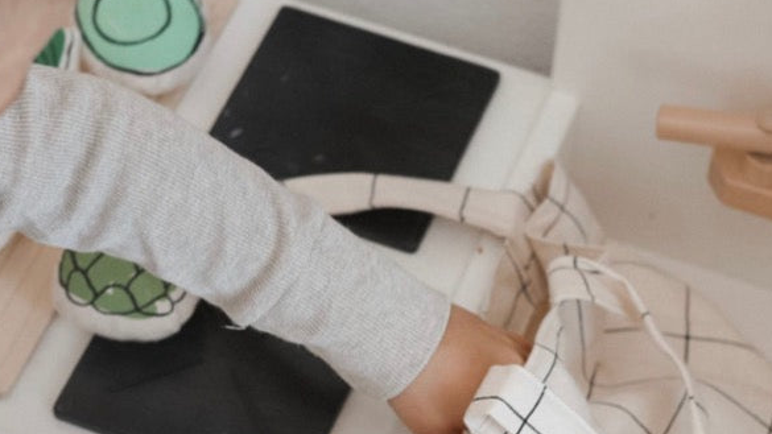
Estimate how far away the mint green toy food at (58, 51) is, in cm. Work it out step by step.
Edge pixels: (35, 59), (80, 59)
Actual size ≈ 2.4 cm
Size in the image = 80 - 35 = 45 px
Focal length ≈ 1570 px
Depth = focal length · actual size / size in the image = 1570 · 2.4 / 45 = 83.7 cm
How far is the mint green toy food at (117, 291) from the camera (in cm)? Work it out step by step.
Edge pixels: (56, 268), (193, 313)
Actual size ≈ 7.2 cm
Size in the image = √((193 - 56)² + (313 - 268)²) = 144 px
Depth = focal length · actual size / size in the image = 1570 · 7.2 / 144 = 78.5 cm
